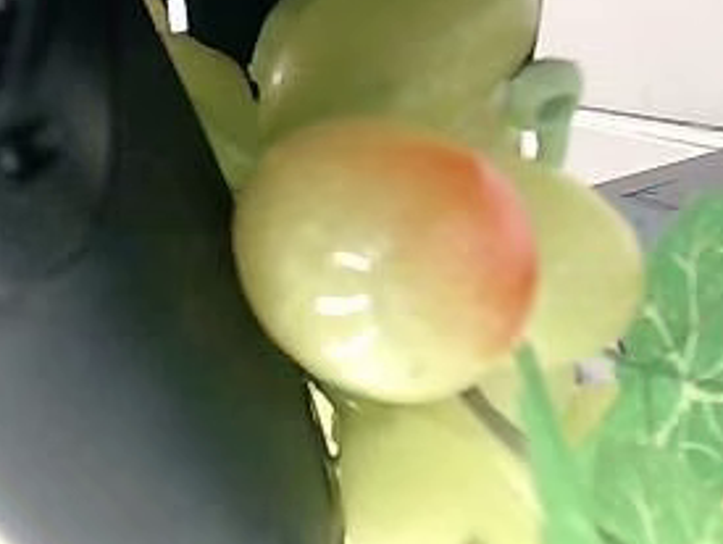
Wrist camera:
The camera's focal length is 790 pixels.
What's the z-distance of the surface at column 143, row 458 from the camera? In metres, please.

0.066 metres.

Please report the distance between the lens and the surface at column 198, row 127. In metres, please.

0.067 metres.

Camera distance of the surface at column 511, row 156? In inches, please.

3.5 inches.

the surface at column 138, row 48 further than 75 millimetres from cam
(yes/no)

No.

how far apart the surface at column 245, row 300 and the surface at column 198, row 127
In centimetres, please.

1.6 centimetres.

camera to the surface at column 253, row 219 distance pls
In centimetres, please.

6.8 centimetres.

